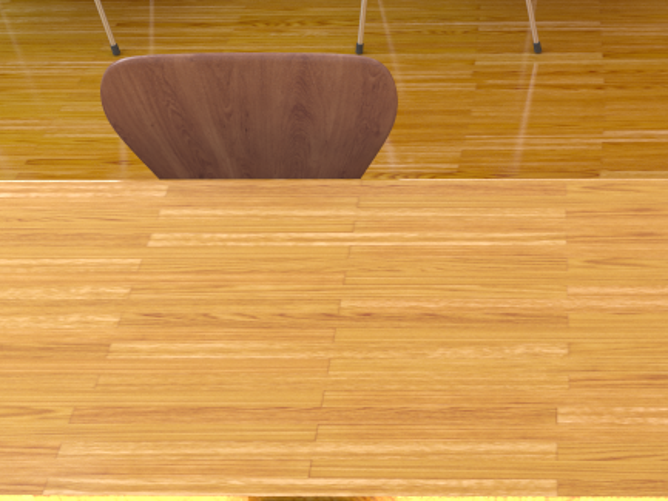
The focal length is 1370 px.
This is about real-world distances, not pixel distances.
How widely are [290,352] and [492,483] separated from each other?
29cm

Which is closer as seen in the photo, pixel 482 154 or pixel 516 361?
pixel 516 361

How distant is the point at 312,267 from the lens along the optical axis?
159 cm

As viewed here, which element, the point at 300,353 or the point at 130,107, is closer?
the point at 300,353

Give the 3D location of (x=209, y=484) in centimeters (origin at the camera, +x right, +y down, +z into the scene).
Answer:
(-12, 23, 135)

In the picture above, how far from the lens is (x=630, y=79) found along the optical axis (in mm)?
2974

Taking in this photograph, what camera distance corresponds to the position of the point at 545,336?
1460mm

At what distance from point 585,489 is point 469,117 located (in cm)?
170

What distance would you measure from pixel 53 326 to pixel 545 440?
1.86 feet

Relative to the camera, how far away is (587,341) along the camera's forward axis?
1.45 meters

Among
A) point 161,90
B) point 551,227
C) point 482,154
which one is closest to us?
point 551,227

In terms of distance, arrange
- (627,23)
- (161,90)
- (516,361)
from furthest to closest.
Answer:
(627,23) > (161,90) > (516,361)

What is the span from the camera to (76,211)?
1725mm

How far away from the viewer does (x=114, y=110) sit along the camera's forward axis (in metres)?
1.86

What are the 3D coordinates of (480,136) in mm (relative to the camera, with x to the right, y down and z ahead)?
(306, -239, 2851)

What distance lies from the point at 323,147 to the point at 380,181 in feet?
0.54

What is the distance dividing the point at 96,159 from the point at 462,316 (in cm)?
157

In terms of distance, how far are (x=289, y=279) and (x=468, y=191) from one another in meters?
0.26

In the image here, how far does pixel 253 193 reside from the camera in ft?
5.65

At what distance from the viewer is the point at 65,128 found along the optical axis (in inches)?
119

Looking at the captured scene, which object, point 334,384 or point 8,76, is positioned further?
point 8,76

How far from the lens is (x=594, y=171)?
2.71 m

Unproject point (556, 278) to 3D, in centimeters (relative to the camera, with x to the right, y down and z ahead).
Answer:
(25, 3, 154)
